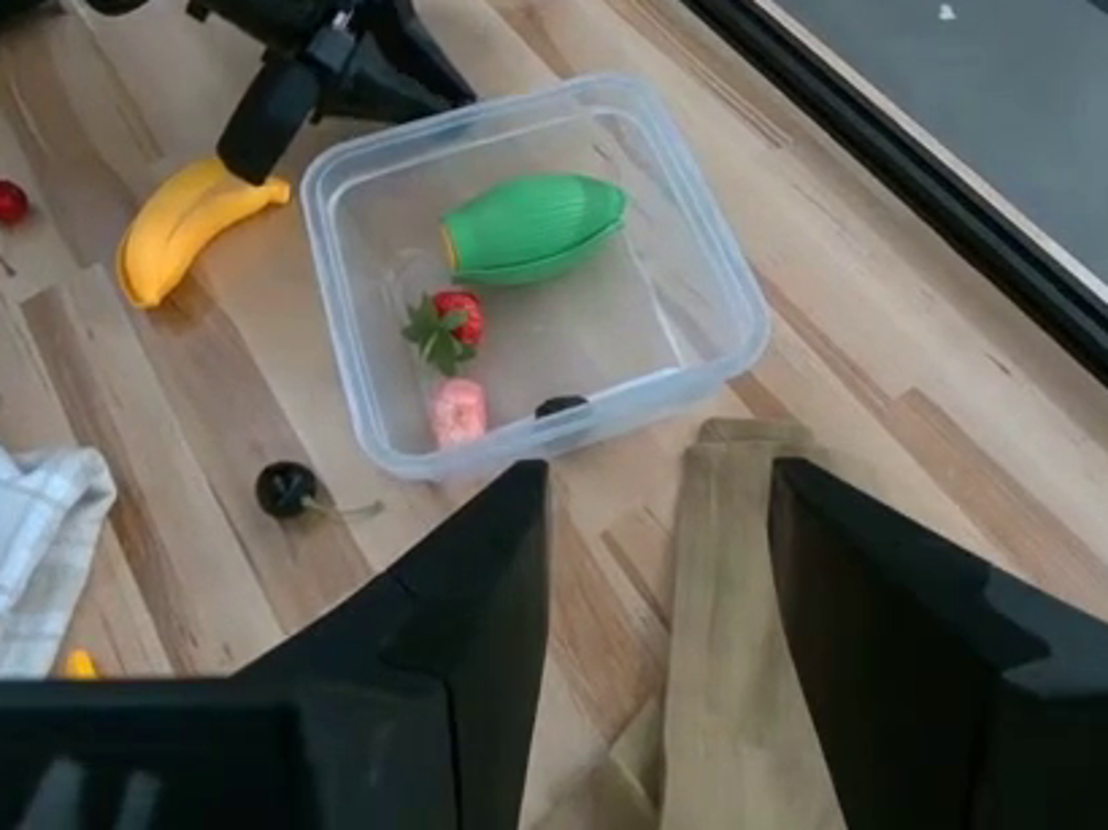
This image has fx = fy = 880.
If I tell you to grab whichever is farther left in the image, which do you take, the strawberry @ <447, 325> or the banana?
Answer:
the banana
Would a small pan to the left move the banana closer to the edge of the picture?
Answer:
no
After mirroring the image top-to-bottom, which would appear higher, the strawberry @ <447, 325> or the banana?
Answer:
the strawberry
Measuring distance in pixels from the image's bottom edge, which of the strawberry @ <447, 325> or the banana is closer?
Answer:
the strawberry
